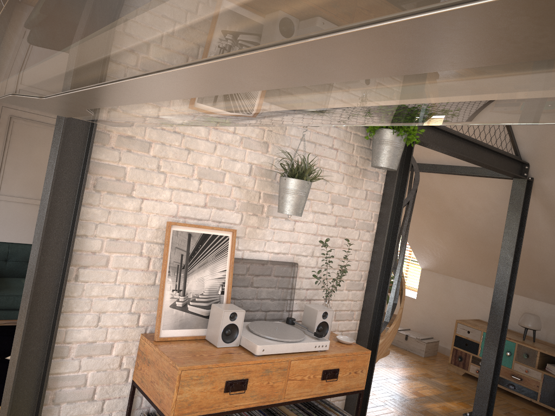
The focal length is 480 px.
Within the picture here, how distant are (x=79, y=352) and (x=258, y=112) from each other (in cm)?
222

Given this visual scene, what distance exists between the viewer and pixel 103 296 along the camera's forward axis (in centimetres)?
229

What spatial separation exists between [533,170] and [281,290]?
3031 mm

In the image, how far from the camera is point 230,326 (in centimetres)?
245

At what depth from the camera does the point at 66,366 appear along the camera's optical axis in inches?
87.5

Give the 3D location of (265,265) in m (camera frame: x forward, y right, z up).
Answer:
(2.86, -0.07, -0.46)

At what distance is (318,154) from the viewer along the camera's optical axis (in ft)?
9.99

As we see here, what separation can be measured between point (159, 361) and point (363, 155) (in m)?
1.88

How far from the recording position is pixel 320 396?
2.61 metres

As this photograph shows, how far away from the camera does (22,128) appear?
622cm

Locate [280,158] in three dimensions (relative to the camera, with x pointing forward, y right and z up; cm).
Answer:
(286, 2, 17)

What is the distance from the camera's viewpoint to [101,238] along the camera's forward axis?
7.42 ft

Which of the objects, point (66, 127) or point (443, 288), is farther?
point (443, 288)

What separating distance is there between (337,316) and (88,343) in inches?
65.8

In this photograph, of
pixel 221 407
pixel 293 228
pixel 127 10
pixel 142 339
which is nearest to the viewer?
pixel 127 10

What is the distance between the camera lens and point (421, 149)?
542cm

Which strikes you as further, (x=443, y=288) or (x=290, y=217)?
(x=443, y=288)

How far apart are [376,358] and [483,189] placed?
2.42 meters

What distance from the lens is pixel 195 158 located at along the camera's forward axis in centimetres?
252

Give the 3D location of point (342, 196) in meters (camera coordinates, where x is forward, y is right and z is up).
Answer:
(3.22, 0.44, -0.06)

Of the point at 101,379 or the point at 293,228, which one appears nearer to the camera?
the point at 101,379

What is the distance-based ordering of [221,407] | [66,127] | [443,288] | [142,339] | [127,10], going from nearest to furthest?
[127,10]
[66,127]
[221,407]
[142,339]
[443,288]

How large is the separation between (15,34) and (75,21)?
0.25 ft
